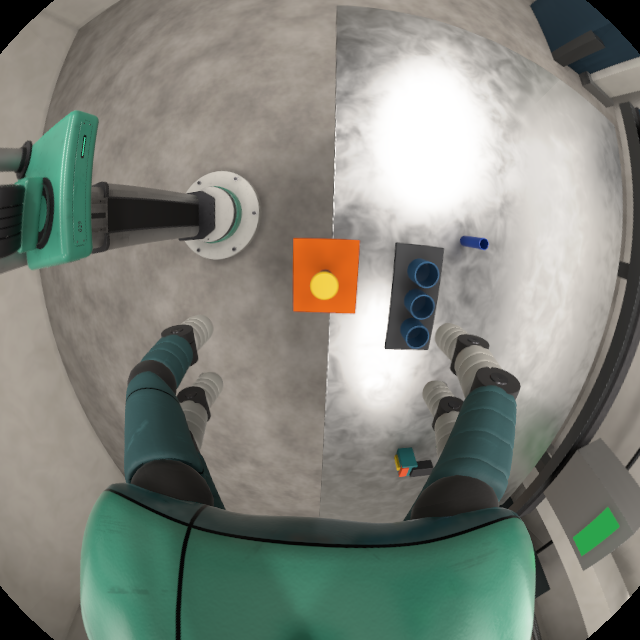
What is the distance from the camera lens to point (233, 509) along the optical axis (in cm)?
226.8

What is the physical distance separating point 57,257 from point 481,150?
83.4cm

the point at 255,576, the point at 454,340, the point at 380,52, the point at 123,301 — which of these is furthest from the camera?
the point at 123,301

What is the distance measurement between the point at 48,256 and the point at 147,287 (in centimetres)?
126.9

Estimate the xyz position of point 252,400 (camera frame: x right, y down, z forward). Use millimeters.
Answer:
(-459, 548, 1605)

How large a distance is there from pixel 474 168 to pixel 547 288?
1.175 ft

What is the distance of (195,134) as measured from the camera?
1.02 m

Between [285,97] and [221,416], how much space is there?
2109 mm

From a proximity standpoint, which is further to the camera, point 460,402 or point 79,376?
point 79,376

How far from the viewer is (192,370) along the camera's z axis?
154.9 centimetres

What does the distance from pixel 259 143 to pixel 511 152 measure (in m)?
1.16

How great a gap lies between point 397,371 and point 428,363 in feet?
0.25

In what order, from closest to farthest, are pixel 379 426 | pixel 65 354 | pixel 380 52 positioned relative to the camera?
pixel 380 52 < pixel 379 426 < pixel 65 354

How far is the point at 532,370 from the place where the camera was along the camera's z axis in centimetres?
53.3

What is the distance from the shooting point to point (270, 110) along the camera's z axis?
981 mm

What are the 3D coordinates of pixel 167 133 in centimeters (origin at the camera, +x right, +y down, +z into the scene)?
(-91.0, -111.3, 100.6)

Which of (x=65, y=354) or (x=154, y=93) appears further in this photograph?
(x=65, y=354)

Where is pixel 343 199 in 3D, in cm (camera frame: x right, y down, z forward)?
(4.3, -22.0, 42.1)

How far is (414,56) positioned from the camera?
28.9 cm

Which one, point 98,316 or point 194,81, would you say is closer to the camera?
point 194,81

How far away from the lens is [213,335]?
1445 mm

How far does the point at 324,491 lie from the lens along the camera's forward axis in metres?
0.72

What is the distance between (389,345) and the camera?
508 mm
